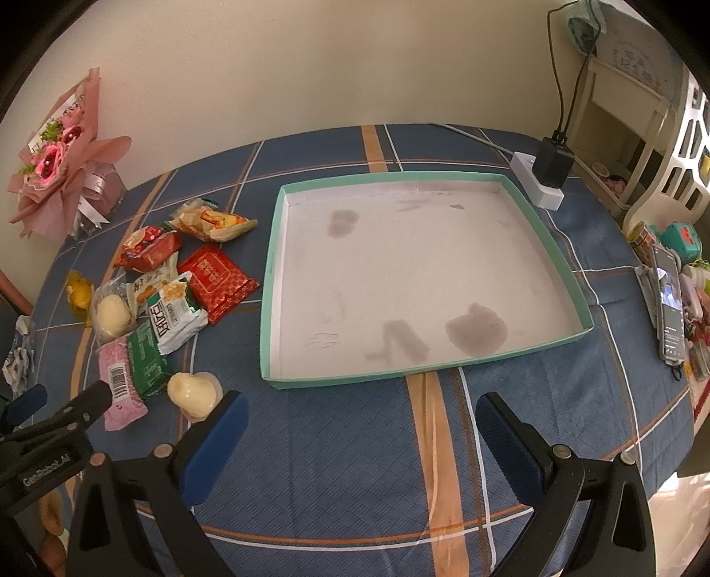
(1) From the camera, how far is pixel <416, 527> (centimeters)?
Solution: Around 14.6 cm
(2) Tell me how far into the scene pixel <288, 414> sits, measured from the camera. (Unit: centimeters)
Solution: Around 19.4 cm
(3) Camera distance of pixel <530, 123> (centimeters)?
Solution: Around 40.6 cm
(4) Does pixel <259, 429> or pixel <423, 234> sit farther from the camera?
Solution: Pixel <423, 234>
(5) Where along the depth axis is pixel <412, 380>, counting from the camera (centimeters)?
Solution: Around 20.3 cm
